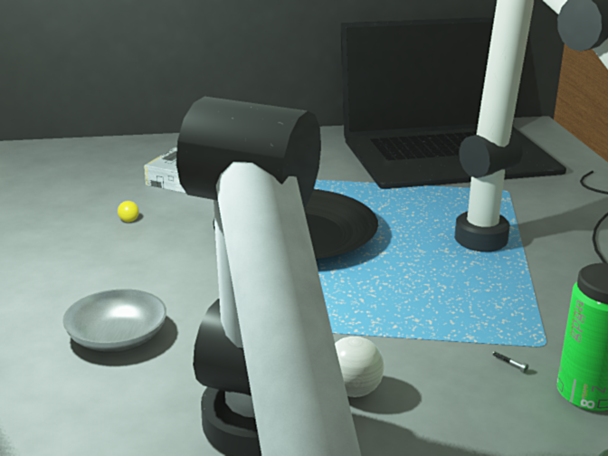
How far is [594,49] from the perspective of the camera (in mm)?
969

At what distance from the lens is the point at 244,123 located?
735 millimetres

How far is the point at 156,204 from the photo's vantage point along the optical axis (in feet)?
4.614

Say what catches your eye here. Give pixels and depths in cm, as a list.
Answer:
- jar (601, 336): 89.1 cm
- ball (359, 365): 92.1 cm
- bowl (115, 319): 108.9 cm

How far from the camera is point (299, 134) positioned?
29.00 inches

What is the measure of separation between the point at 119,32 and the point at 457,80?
648 mm

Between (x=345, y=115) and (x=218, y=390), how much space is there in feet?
2.804

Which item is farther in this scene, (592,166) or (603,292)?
(592,166)

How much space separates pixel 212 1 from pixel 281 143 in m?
0.970

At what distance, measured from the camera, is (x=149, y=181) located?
1.471 metres

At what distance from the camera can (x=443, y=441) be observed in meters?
0.891

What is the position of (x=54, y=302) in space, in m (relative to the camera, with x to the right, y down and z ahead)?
(-0.323, 0.097, 1.132)

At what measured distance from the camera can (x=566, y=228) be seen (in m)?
1.343

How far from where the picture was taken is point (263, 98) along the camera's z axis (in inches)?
67.22

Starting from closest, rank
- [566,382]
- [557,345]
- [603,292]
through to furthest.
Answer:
[603,292] < [566,382] < [557,345]

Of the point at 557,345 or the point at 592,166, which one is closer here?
the point at 557,345

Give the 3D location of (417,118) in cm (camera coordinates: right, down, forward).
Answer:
(22.1, -21.4, 168.5)

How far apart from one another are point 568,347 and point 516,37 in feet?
1.409
